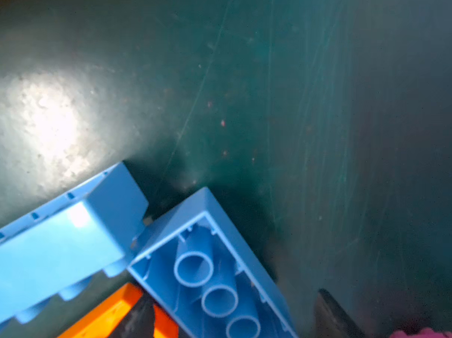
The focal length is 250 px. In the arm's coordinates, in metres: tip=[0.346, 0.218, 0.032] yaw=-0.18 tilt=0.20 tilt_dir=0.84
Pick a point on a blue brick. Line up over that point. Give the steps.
Blue brick: pixel (196, 265)
Going straight down, the gripper lands at: (226, 307)
Offset right in the picture ≈ -0.011 m
Offset up in the picture ≈ 0.019 m
Picture right, in the arm's axes = (cos(yaw), sin(yaw)) = (cos(-0.18), sin(-0.18)) = (0.984, -0.179)
Picture up, in the arm's axes = (-sin(yaw), cos(yaw)) = (0.179, 0.984)
Move = offset right * picture right + offset up * picture up = -0.011 * (0.984, -0.179) + 0.019 * (0.179, 0.984) = (-0.007, 0.021) m
New position = tip + move = (0.346, 0.218) + (-0.007, 0.021) = (0.339, 0.239) m
Length of the move = sqrt((-0.007)^2 + 0.021^2) = 0.022 m
Lined up already (within 0.02 m)? 0.022 >= 0.02, so no
